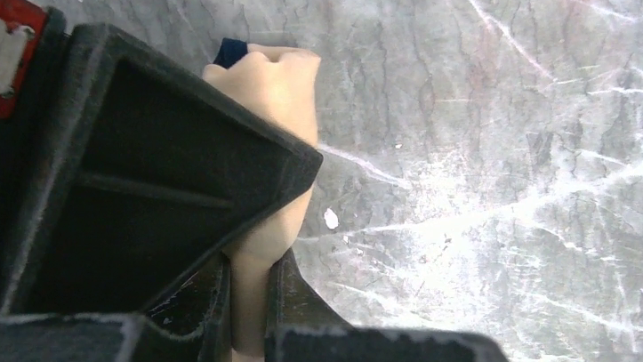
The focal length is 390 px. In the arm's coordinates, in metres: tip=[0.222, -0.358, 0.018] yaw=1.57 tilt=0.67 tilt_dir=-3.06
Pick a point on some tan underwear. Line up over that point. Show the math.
Tan underwear: pixel (277, 88)
Going straight down, the gripper lands at: (262, 243)
Offset right in the picture ≈ 0.008 m
Offset up in the picture ≈ 0.059 m
Picture right, in the arm's axes = (cos(yaw), sin(yaw)) = (cos(1.57), sin(1.57)) = (0.001, 1.000)
Picture up, in the arm's axes = (-sin(yaw), cos(yaw)) = (-1.000, 0.001)
Move = offset right * picture right + offset up * picture up = 0.008 * (0.001, 1.000) + 0.059 * (-1.000, 0.001) = (-0.059, 0.008) m
New position = tip + move = (0.222, -0.358) + (-0.059, 0.008) = (0.163, -0.350) m
Distance to move = sqrt((-0.059)^2 + 0.008^2) = 0.060 m
Lined up before the move (within 0.02 m)? 0.060 >= 0.02, so no
